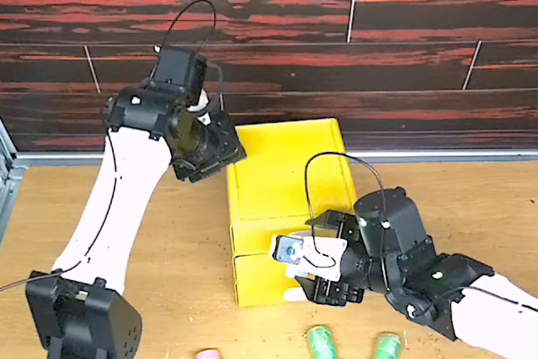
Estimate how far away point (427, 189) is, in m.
1.19
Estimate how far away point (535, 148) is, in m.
1.30
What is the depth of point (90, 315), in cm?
59.2
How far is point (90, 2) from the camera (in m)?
0.99
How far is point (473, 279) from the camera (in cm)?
61.6
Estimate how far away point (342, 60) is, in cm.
105.5
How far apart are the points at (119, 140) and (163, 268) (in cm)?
44.6
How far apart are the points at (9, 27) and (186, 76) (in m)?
0.45
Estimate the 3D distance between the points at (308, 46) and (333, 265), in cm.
47.6
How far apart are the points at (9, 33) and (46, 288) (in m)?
0.61
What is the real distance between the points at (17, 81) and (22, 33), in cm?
10.6
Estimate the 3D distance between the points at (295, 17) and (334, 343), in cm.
54.2
